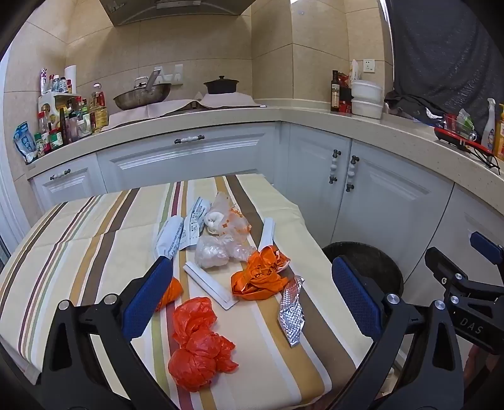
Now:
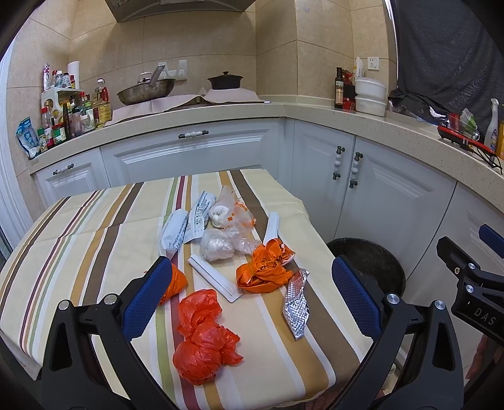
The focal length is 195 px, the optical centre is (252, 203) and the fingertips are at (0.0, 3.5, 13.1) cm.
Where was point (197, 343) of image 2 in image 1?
[191, 351]
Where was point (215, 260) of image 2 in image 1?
[210, 267]
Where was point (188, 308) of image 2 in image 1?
[183, 316]
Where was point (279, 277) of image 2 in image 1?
[274, 284]
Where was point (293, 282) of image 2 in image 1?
[288, 289]
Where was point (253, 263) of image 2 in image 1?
[248, 270]
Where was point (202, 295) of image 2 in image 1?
[196, 304]
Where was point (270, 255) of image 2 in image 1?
[264, 263]
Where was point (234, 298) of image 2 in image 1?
[229, 305]
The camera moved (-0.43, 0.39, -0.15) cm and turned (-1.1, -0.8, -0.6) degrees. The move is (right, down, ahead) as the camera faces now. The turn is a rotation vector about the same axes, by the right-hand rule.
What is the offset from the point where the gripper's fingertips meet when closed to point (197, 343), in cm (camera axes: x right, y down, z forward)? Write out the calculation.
Match in image 1: (191, 351)
Lens distortion: too large to triangulate
Depth ≈ 12.1 cm
Right of the camera ≈ -4.4 cm
Down from the camera ≈ 11.1 cm
Offset = (right, down, depth) − fingertips = (-4.4, 11.1, 12.1) − (0.0, 3.5, 13.1) = (-4.4, 7.6, -1.0) cm
Between the fingers? no
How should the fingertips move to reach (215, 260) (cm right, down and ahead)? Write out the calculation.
Match in image 1: (210, 267)
Lens distortion: small
With the camera's turn undone = (210, 267) rotated by (1.1, 0.8, 0.6) degrees = (212, 262)
Parallax in x = 212 − 215 = -3 px, too small to triangulate
Depth ≈ 24.5 cm
Right of the camera ≈ -4.9 cm
Down from the camera ≈ 7.4 cm
Offset = (right, down, depth) − fingertips = (-4.9, 7.4, 24.5) − (0.0, 3.5, 13.1) = (-4.9, 3.9, 11.4) cm
Between the fingers? no
